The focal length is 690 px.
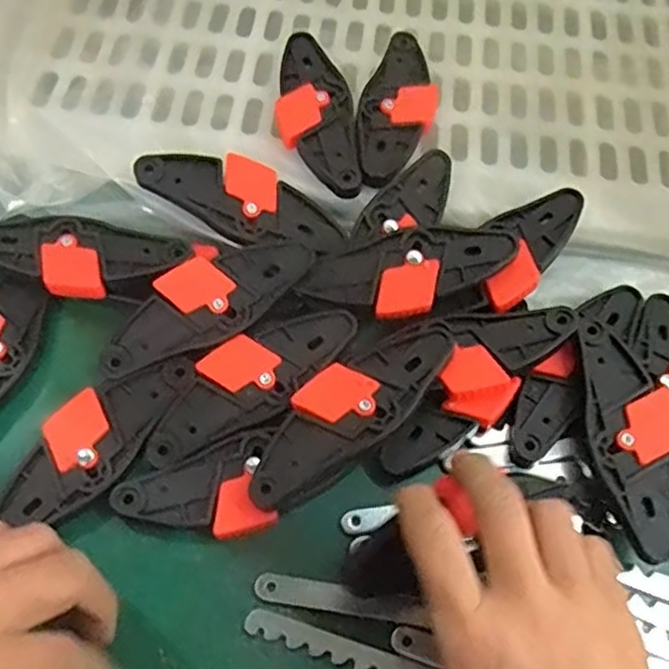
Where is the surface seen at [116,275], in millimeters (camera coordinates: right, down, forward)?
(-120, -32, 381)

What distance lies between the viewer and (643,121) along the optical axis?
45.1 centimetres

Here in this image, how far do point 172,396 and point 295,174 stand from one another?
15.2 cm

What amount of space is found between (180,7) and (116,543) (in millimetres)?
357

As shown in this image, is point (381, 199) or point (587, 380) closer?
point (587, 380)

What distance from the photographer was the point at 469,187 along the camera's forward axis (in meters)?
0.42

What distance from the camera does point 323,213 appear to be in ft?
1.35

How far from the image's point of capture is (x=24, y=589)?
0.869 feet

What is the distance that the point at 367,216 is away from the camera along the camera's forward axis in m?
0.40

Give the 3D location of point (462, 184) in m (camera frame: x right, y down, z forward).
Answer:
(0.077, -0.090, 0.417)

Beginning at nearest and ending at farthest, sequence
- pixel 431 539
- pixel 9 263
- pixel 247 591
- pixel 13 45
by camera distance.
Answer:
pixel 431 539
pixel 247 591
pixel 9 263
pixel 13 45

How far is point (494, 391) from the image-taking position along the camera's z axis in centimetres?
36.1

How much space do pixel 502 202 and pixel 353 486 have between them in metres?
0.19

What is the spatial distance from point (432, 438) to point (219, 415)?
0.367ft

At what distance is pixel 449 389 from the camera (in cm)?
36.0

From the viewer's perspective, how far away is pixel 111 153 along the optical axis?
16.52 inches

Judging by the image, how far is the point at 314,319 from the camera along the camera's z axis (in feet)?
1.24

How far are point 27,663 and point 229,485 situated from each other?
0.12 m

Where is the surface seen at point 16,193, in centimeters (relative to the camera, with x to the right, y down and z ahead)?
(-18.7, -8.3, 40.9)

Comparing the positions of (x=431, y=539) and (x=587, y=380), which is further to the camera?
(x=587, y=380)

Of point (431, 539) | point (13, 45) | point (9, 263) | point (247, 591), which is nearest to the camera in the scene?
point (431, 539)

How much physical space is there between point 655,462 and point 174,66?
373mm
